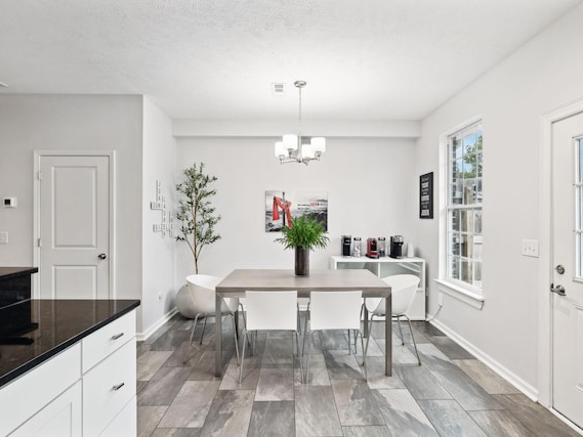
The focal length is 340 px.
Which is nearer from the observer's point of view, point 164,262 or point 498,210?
point 498,210

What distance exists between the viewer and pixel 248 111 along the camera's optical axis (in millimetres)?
4195

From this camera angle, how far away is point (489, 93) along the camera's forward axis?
9.76 feet

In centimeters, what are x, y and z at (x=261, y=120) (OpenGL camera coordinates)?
(-40, 134, -459)

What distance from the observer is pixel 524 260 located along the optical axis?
2.53 meters

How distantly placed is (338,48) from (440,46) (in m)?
0.78

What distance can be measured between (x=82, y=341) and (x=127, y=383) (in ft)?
1.48

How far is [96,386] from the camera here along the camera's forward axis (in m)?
1.39

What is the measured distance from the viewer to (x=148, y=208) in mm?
3823

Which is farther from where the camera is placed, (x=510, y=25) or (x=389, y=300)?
(x=389, y=300)

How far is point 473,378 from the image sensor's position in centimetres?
272

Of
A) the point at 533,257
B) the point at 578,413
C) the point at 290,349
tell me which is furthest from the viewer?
the point at 290,349

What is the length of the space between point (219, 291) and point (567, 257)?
8.12 feet

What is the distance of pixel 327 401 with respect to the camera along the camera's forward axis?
2411 mm

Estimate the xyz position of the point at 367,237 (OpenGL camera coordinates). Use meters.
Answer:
(1.10, -0.28, -4.84)

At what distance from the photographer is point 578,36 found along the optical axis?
80.3 inches

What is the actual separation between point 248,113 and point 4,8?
8.07ft

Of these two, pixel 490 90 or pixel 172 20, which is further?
pixel 490 90

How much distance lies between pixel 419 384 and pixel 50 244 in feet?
12.7

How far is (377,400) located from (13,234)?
3.96m

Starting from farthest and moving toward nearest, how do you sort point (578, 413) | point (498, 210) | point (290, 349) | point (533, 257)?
point (290, 349) > point (498, 210) > point (533, 257) > point (578, 413)

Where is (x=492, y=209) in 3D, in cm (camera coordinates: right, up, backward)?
(178, 8, -295)

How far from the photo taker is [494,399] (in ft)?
7.84
